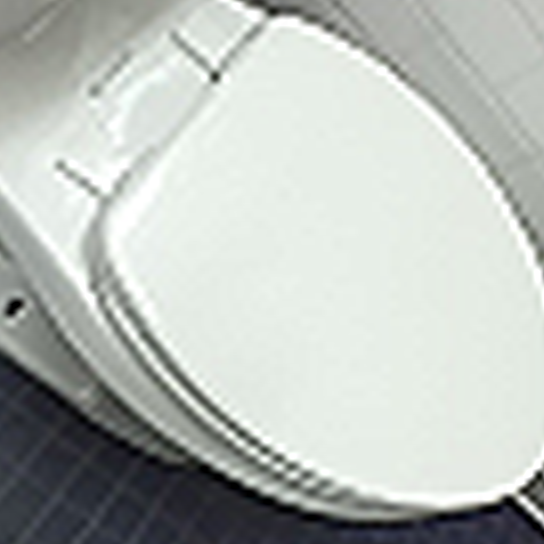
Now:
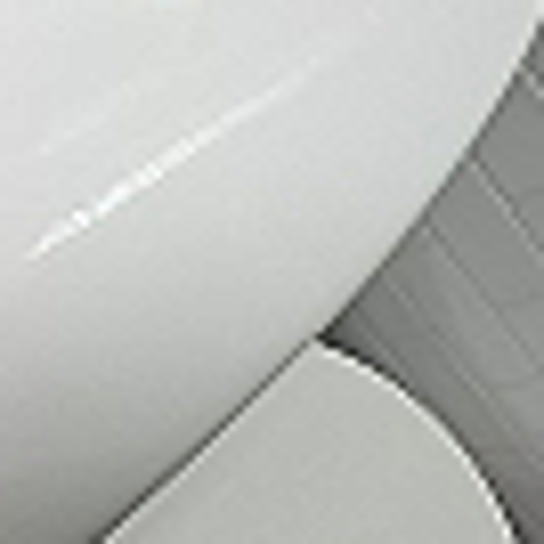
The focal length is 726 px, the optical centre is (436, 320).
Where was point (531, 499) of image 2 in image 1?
out of view
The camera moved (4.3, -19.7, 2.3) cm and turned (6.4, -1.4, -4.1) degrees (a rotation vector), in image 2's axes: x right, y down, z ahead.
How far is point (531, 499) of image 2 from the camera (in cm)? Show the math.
In image 1: out of view, so can't triangulate
Depth by eye ≈ 76.3 cm
